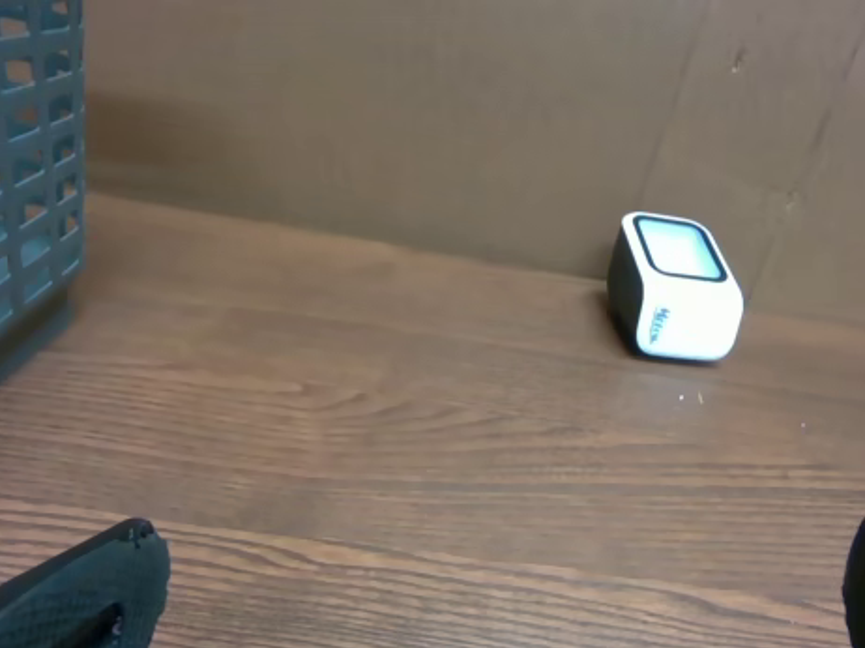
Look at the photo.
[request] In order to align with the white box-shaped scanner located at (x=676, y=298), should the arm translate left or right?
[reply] Right
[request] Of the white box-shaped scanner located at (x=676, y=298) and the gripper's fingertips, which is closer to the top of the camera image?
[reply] The white box-shaped scanner located at (x=676, y=298)
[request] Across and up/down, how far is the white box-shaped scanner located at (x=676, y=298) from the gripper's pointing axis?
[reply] 14.7 centimeters to the right, 11.0 centimeters down
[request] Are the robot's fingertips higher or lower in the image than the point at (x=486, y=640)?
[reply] Higher
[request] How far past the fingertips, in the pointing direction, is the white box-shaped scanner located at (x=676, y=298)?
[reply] 37.4 centimeters
